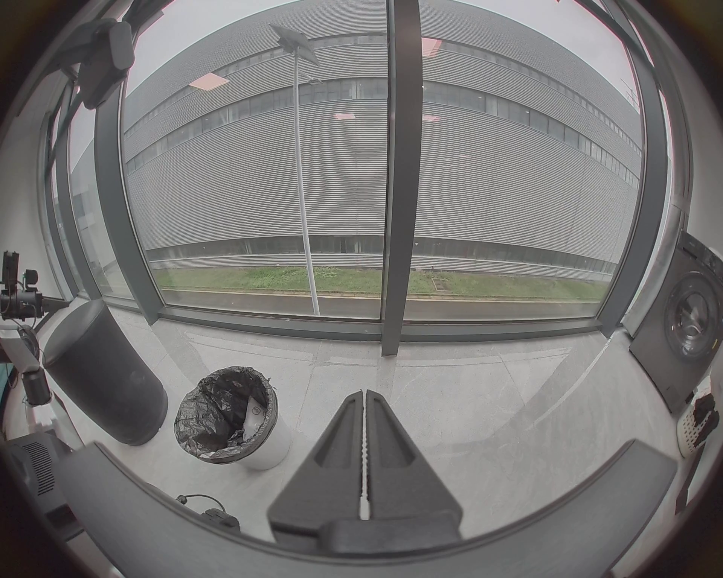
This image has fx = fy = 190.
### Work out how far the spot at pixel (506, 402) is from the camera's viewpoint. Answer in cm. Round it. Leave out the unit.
55

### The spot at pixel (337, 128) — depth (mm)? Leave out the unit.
518

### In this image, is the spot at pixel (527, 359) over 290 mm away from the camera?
Yes

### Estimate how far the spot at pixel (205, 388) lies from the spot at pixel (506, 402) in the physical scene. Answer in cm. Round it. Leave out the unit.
95

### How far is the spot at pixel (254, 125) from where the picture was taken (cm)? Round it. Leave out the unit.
51

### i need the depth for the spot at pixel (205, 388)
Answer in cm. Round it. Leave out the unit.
38

